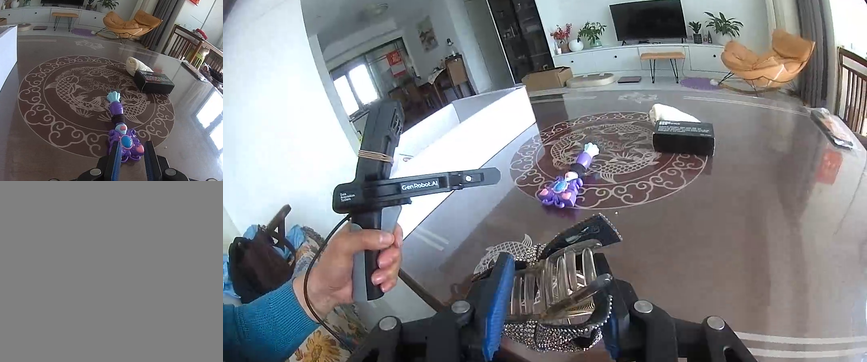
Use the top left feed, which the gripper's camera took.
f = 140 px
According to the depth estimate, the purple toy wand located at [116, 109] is 22.9 centimetres from the camera.
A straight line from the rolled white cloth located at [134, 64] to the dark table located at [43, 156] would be 30.6 centimetres long.
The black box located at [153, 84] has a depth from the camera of 33.7 centimetres.
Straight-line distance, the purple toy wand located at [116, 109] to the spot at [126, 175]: 10.6 centimetres.
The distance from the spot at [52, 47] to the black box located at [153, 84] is 34.8 centimetres.
